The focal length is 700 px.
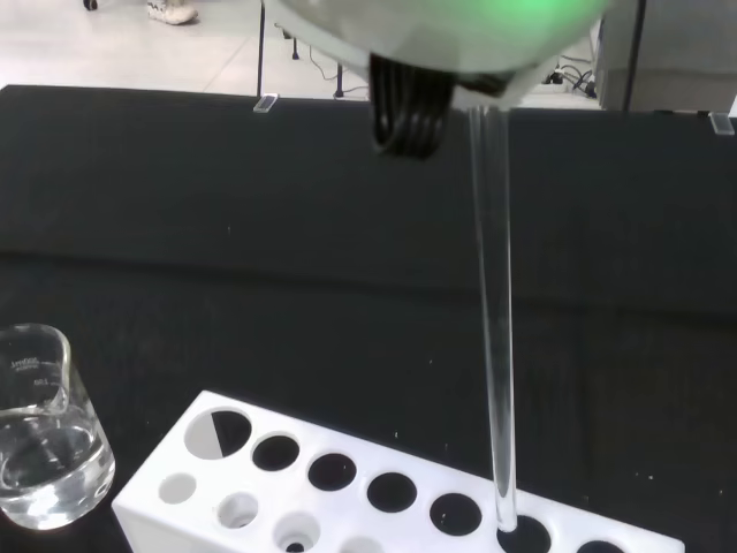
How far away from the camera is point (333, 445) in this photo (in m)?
0.321

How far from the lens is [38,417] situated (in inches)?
14.00

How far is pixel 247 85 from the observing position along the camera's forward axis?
2656 mm

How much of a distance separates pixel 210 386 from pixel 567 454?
0.234 meters

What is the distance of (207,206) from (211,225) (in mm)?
31

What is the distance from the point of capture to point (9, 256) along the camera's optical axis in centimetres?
59.8

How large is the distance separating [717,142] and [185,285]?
0.545m

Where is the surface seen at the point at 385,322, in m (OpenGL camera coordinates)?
(0.010, -0.033, -0.520)

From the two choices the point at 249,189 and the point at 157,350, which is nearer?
the point at 157,350

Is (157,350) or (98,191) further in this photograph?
(98,191)

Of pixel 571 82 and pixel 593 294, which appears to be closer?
pixel 593 294

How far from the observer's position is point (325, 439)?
32.4cm

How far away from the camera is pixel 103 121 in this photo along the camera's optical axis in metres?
0.794

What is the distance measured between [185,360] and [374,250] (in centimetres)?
18.3

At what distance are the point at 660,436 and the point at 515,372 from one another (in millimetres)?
96

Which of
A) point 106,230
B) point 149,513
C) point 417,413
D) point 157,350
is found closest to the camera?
point 149,513

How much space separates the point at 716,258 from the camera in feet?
1.875

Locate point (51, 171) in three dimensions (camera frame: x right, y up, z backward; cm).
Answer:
(-31.9, 10.6, -70.8)

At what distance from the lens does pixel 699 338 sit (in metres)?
0.501

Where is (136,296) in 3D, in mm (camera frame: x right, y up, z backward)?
(-184, -15, -551)

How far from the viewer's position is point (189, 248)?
600 mm

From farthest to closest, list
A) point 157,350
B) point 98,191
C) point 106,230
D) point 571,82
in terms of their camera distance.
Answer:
point 571,82 > point 98,191 > point 106,230 > point 157,350

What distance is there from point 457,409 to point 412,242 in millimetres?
186
